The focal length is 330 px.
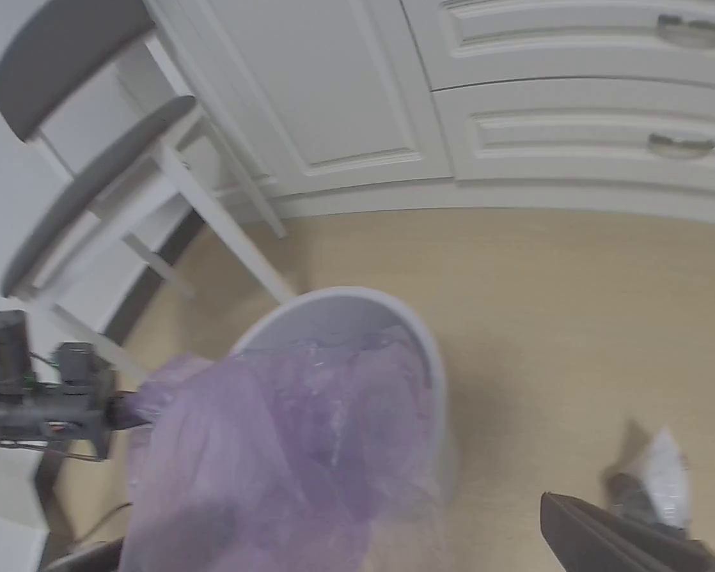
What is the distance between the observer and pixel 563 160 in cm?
49.5

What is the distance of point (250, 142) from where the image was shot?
765 millimetres

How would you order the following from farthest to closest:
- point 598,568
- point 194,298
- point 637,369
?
point 194,298 > point 637,369 > point 598,568

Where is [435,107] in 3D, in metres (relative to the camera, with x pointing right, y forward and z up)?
(0.129, 0.536, 0.311)

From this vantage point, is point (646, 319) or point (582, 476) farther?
point (646, 319)

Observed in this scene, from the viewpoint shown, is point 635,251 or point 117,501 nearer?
point 635,251

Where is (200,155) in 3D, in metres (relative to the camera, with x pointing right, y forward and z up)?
(-0.437, 0.871, 0.372)

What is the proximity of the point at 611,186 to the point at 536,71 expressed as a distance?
244 mm

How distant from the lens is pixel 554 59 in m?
0.382

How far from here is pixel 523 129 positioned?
1.612ft

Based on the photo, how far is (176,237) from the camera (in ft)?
3.735

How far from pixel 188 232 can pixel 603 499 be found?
4.477ft

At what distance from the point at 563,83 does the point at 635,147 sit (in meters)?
0.157

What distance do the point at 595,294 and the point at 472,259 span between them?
0.226 meters

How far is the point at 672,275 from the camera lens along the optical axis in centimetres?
40.0

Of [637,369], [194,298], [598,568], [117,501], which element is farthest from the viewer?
[194,298]

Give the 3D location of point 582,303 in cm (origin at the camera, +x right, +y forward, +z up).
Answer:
(34.5, 44.4, -1.8)

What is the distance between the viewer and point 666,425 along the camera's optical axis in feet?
0.932

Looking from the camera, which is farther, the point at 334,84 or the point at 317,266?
the point at 317,266

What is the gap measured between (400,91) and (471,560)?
70.0 cm

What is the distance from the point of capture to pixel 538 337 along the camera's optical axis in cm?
44.3

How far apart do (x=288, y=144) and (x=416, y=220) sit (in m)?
0.334

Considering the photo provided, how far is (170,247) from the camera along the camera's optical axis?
3.681ft
